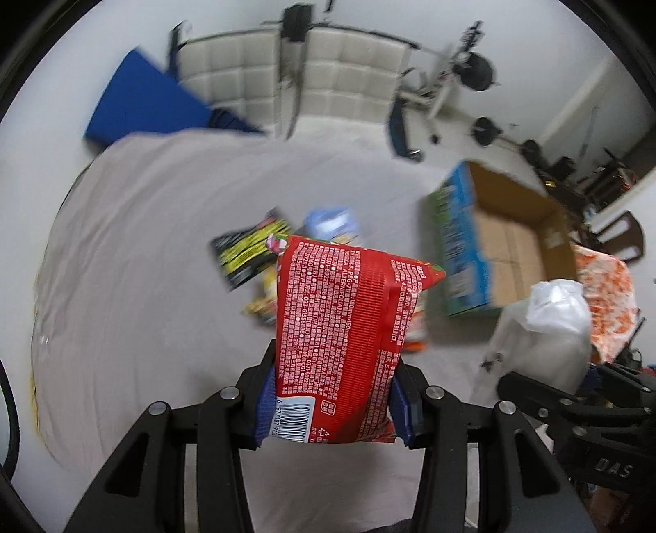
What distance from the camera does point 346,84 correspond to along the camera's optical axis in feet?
2.528

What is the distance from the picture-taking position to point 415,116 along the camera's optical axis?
1.709 meters

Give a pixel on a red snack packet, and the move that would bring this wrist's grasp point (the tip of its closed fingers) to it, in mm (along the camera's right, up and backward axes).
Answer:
(345,328), offset (5, 20, 56)

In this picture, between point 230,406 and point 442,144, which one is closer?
point 230,406

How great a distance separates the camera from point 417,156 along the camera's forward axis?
4.536ft

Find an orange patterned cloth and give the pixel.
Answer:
(607,295)

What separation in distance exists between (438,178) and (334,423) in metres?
0.492

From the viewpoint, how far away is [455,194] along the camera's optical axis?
33.8 centimetres

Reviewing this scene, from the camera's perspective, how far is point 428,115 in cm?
165.2

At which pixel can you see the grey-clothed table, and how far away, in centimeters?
[144,287], 28.6 centimeters

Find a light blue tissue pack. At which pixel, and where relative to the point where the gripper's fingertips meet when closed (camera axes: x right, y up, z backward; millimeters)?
[332,222], offset (5, 112, -212)

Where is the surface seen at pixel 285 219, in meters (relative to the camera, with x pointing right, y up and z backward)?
(-0.064, 0.086, -0.360)

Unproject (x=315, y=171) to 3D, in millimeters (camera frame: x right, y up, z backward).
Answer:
(-24, 179, -398)

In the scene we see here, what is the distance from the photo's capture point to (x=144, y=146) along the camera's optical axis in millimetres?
352

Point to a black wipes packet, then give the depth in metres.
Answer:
(246,250), 0.331 metres

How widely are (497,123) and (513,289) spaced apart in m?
2.489

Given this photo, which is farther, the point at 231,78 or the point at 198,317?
the point at 231,78

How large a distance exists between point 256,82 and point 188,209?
68.0 cm

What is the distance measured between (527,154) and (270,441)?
3.150 meters

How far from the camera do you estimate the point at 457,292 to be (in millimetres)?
330

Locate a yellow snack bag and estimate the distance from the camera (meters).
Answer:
(267, 295), 0.295 meters

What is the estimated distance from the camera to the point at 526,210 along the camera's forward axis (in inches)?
16.72

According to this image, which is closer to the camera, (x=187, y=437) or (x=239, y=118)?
(x=187, y=437)
